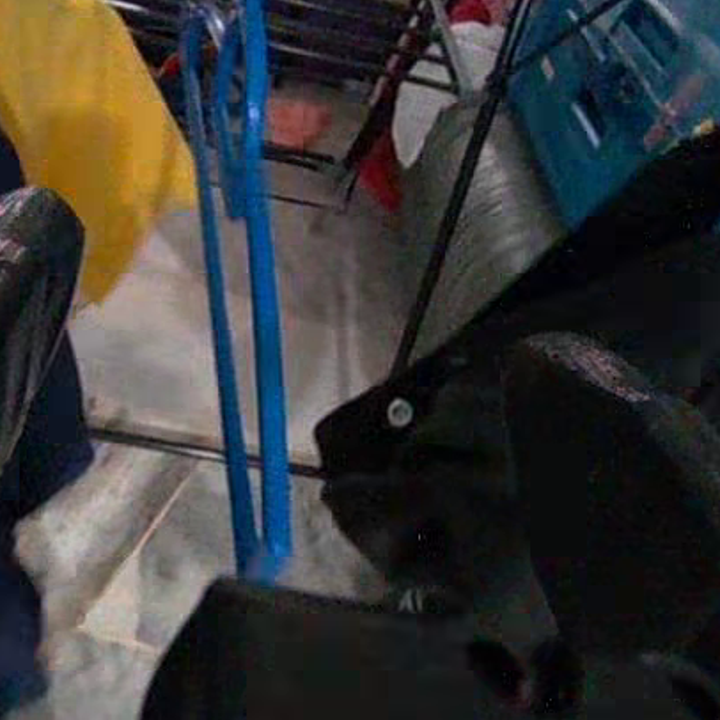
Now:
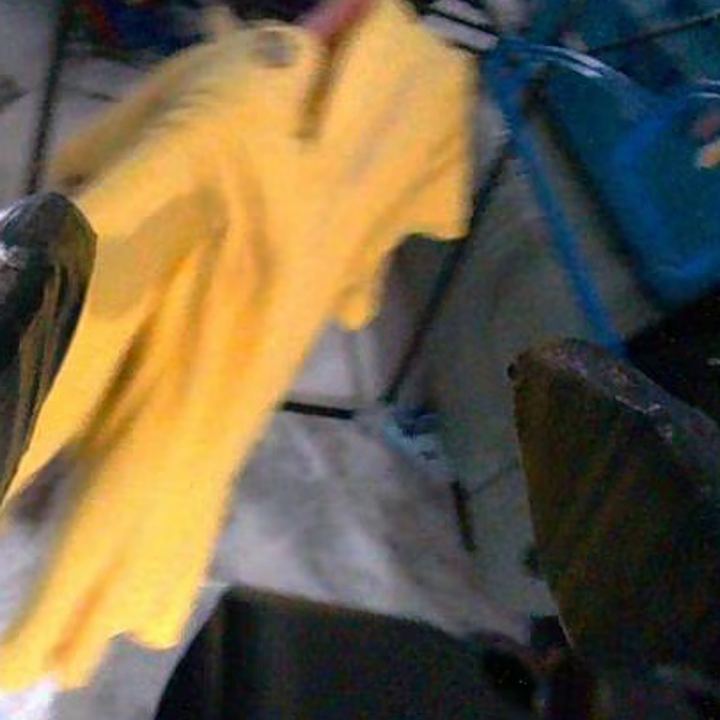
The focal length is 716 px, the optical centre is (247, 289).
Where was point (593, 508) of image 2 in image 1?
on the gripper
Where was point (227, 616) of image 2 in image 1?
on the gripper
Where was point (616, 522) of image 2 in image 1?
on the gripper
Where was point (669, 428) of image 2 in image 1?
on the gripper
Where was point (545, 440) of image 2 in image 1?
on the gripper
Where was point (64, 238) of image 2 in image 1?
on the gripper
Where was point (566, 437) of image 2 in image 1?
on the gripper
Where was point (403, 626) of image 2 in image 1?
on the gripper
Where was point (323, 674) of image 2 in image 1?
on the gripper
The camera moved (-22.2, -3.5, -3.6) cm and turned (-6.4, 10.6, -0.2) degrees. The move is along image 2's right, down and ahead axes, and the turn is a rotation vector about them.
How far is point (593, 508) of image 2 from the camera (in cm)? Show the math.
Match in image 1: it moves with the camera, so can't triangulate
Estimated depth: about 7.9 cm
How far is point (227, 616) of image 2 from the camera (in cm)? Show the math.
Match in image 1: it moves with the camera, so can't triangulate
Estimated depth: about 4.5 cm
